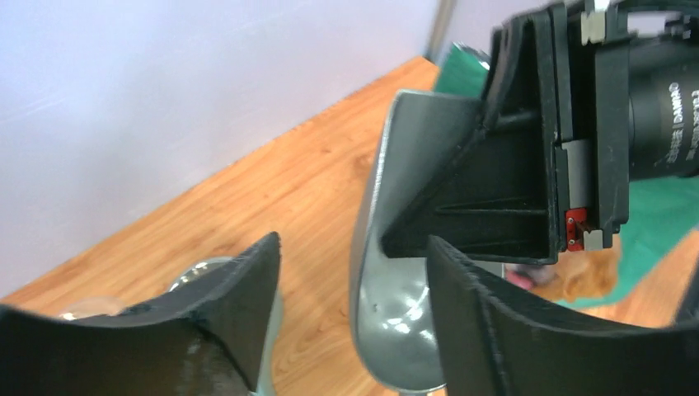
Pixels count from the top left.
Tell me if the surface at column 383, row 229 is nearer to the camera than 400 millimetres. (Y/N) Answer: Y.
How far from the surface at column 84, row 144 is the surface at column 188, row 148 (mm)? Answer: 141 millimetres.
From where the camera is, is the surface at column 93, row 238 the more distant one compared to the surface at column 21, row 147? (Y/N) Answer: Y.
Please report the distance between the lens and the surface at column 630, row 313. [mm] Answer: 558 millimetres.
Length of the straight line joining the surface at column 630, row 313 and the surface at column 21, row 147 (mm)? Answer: 854 millimetres.
Find the distance between the surface at column 618, row 35 and the camera. [mm] Answer: 113 millimetres.
Work out how far the surface at column 188, row 148 is from the camera's viewpoint. [mm] Answer: 553 millimetres.
What's the depth of the surface at column 84, row 144 in this frame (mm)? Answer: 433 millimetres.
